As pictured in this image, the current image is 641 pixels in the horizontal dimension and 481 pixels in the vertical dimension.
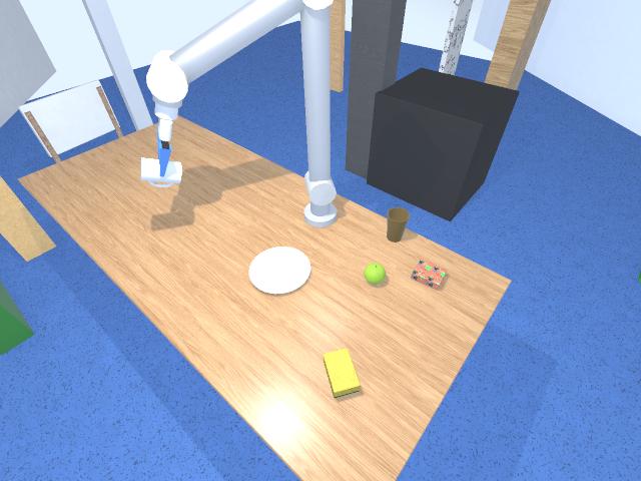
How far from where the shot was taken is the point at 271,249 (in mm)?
1225

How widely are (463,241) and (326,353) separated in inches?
62.17

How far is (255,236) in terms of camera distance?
1290 mm

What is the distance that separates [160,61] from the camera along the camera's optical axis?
85.9 centimetres

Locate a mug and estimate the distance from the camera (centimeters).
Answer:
(153, 172), 105.4 centimeters

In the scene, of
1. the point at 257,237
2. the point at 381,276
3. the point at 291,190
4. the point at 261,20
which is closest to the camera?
the point at 261,20

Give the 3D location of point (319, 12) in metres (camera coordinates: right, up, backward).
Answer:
(-0.001, 0.563, -0.846)

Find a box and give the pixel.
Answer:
(429,274)

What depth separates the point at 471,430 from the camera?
1.41 metres

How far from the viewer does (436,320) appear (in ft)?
3.37

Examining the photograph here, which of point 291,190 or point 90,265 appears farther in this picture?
point 90,265

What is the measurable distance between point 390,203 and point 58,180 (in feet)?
6.29

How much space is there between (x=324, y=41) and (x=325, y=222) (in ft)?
2.00

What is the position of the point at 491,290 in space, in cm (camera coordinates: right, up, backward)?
(54.9, -16.0, -110.2)

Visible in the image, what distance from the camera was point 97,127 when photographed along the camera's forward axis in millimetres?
2016

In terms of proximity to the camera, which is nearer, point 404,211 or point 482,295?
point 482,295

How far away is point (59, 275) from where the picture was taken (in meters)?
2.03

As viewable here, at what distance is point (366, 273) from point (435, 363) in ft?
1.08

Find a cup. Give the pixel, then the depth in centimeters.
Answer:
(397,226), 119.4 centimeters

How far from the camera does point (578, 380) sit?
5.081 ft

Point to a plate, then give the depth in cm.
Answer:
[279,270], 116.8 cm
